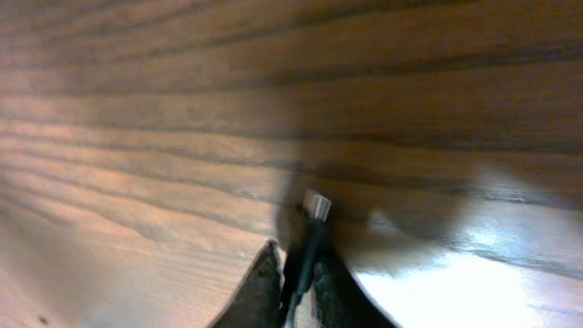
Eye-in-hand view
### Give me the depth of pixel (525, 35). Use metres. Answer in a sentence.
The scene depth at pixel (525, 35) is 0.05 meters.

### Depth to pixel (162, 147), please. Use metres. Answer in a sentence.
Seen from the camera, pixel (162, 147) lies at a depth of 0.10 meters.

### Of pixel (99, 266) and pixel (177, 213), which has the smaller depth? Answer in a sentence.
In this photo, of pixel (99, 266) and pixel (177, 213), the one closer to the camera is pixel (177, 213).

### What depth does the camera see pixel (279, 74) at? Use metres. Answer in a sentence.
The distance between the lens and pixel (279, 74) is 0.07 meters.

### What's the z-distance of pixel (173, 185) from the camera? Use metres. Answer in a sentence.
Pixel (173, 185) has a depth from the camera of 0.11 meters.

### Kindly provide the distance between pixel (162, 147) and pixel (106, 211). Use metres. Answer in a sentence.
From pixel (162, 147) to pixel (106, 211) it is 0.07 meters.

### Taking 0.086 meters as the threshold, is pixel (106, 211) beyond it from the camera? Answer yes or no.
Yes.

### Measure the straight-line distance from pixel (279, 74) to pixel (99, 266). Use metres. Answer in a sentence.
The estimated distance from pixel (99, 266) to pixel (279, 74) is 0.18 meters.

